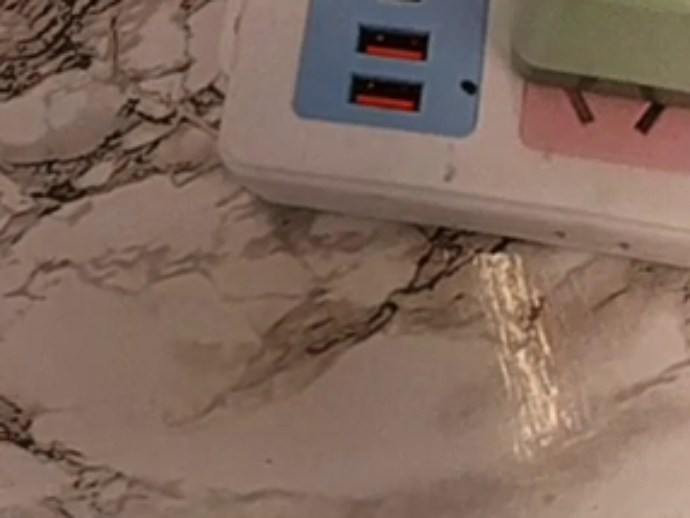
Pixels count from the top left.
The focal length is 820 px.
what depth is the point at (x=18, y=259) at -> ~0.187 meters
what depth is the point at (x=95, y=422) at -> ~0.180 meters
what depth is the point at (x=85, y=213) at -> ~0.186 meters
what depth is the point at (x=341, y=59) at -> ~0.149 meters
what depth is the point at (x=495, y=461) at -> ~0.167 meters
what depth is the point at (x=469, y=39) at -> ~0.146 meters
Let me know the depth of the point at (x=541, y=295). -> ~0.169 meters
